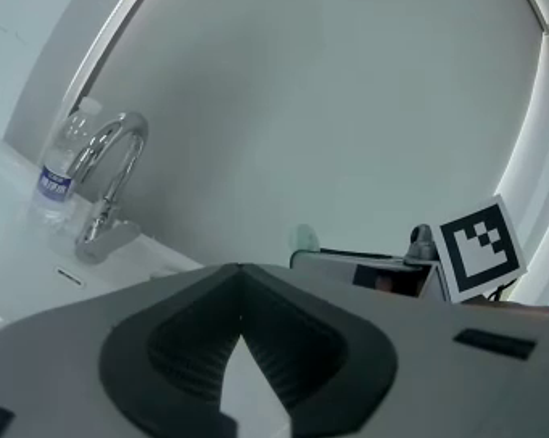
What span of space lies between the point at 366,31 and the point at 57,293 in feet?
2.987

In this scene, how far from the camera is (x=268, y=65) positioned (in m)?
0.525

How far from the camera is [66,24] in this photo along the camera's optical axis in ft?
0.821

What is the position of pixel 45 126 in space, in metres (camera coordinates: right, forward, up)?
(-0.548, 0.404, 0.185)

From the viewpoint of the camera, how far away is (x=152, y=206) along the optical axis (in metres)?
0.621

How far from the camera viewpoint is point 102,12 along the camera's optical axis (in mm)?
313

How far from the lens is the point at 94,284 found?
0.330 meters

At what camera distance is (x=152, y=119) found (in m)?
0.521

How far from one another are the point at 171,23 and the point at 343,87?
493mm

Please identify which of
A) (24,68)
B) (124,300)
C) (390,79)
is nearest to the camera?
(124,300)

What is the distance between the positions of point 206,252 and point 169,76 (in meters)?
0.502

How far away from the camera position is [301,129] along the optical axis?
621 mm

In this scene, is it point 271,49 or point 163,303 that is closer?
point 163,303

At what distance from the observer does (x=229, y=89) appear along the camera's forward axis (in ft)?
1.744

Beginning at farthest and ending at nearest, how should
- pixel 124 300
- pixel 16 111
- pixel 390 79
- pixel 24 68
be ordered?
pixel 390 79
pixel 16 111
pixel 24 68
pixel 124 300

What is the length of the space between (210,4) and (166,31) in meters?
0.132

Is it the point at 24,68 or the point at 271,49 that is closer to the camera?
the point at 24,68

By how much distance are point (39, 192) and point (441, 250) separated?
1.571 ft

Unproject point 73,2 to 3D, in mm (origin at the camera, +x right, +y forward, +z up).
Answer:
(-353, 222, 355)

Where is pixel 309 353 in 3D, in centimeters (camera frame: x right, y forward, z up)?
(1.2, 8.2, -4.5)

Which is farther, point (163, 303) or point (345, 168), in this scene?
point (345, 168)

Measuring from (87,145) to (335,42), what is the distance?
0.643 m

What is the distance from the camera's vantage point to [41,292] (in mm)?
275
